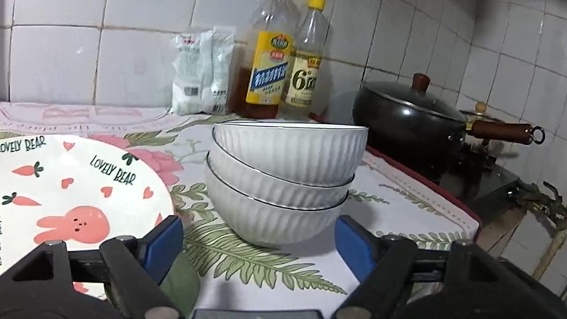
Of the small white bowl @ <297, 152> and the white packet @ <203, 63>, the camera is farther from the white packet.
Along its longest axis, the white packet @ <203, 63> measures 13.5 cm.
